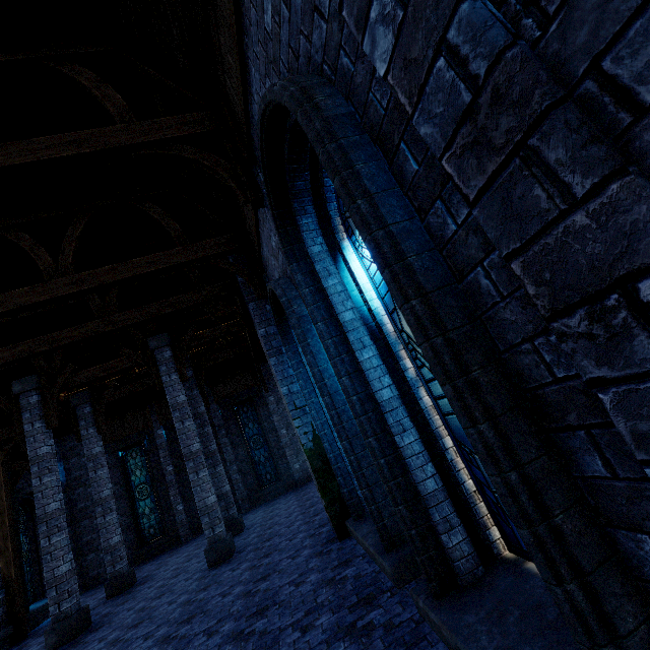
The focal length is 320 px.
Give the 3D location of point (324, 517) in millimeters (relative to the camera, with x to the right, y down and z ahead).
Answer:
(-14, 5371, 9070)

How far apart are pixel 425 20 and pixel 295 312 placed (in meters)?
3.68

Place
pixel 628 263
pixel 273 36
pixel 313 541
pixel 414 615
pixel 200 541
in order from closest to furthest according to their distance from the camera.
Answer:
pixel 628 263, pixel 273 36, pixel 414 615, pixel 313 541, pixel 200 541

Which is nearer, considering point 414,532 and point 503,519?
point 503,519

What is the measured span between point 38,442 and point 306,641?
1011 cm

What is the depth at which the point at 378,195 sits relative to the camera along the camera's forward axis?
5.48 feet

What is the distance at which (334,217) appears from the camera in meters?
3.48

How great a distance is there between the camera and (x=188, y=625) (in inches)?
235

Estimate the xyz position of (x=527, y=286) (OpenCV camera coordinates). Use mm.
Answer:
(698, -131, 1119)

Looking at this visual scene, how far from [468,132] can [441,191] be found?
319mm

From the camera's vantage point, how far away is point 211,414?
1816cm

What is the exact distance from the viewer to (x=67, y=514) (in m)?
15.3

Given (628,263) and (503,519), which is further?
(503,519)

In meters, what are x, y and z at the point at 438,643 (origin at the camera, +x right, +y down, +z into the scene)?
(1.06, 2.97, 3.03)

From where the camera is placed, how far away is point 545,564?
1.20 metres

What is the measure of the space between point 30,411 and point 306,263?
11.4 meters

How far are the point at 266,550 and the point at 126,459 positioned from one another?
12.5m

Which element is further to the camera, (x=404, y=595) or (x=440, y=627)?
(x=404, y=595)

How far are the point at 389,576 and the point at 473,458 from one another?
1943mm

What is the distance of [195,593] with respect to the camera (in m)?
7.54

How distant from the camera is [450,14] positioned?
3.44ft

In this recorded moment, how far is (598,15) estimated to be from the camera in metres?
0.77

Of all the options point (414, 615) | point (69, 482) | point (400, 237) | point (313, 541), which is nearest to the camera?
point (400, 237)
